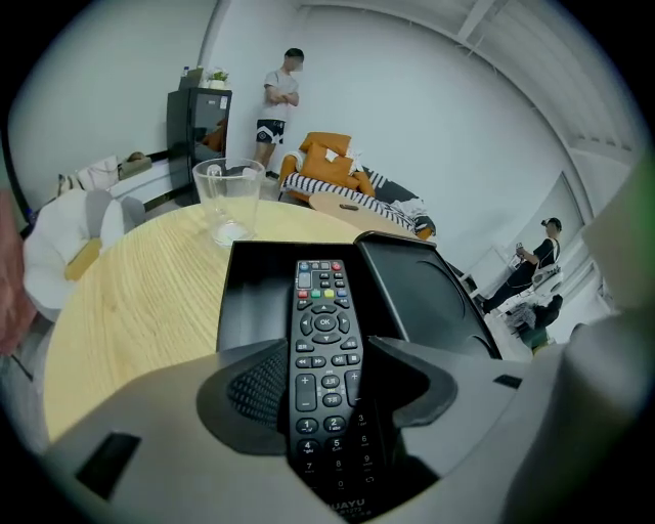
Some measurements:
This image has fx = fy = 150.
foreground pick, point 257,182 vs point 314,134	Point 257,182
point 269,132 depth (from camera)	4 feet
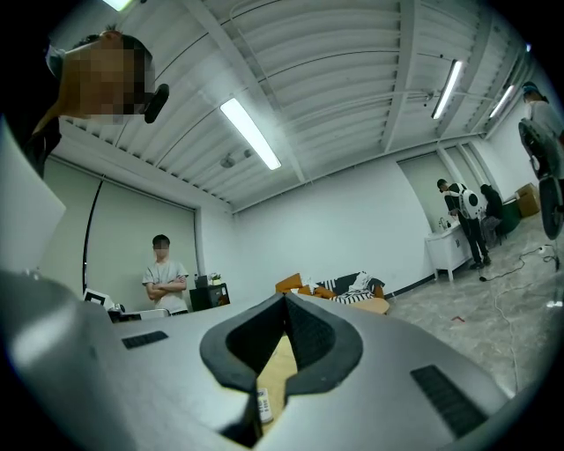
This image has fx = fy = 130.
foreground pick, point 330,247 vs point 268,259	Point 330,247
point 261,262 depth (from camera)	9 feet
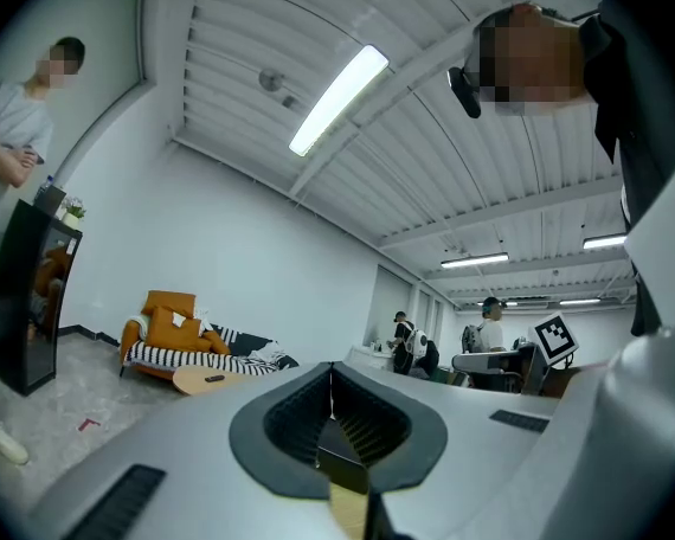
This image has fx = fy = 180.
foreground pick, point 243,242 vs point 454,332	Point 243,242
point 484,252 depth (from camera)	10 feet
